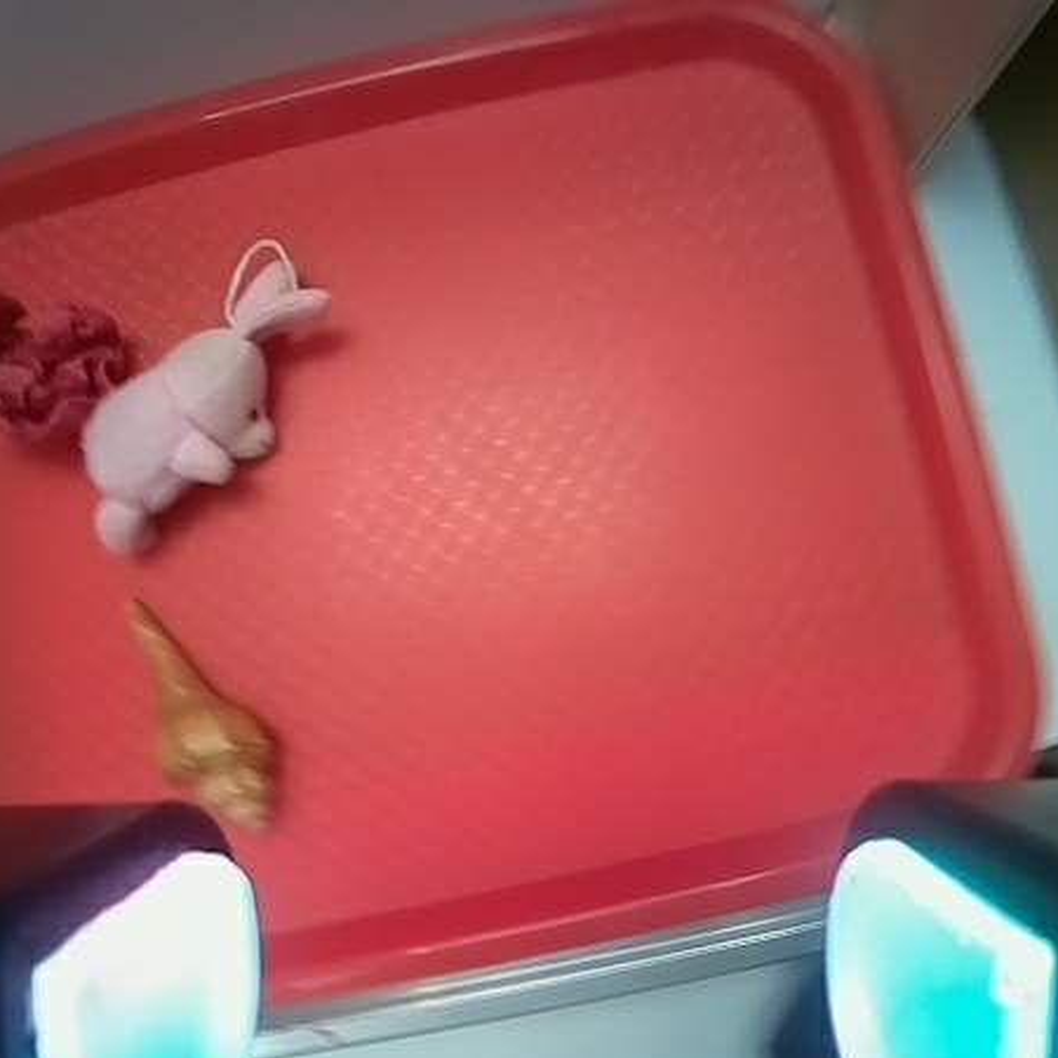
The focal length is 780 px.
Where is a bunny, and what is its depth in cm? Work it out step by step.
Location: (184, 422)
Edge pixels: (94, 523), (316, 290)
Size in the image = √((316 - 94)² + (523 - 290)²) = 322 px
Actual size ≈ 10.1 cm
Depth = focal length · actual size / size in the image = 780 · 10.1 / 322 = 24.5 cm
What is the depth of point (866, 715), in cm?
25.6
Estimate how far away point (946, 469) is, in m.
0.253
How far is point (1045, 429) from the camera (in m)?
0.266
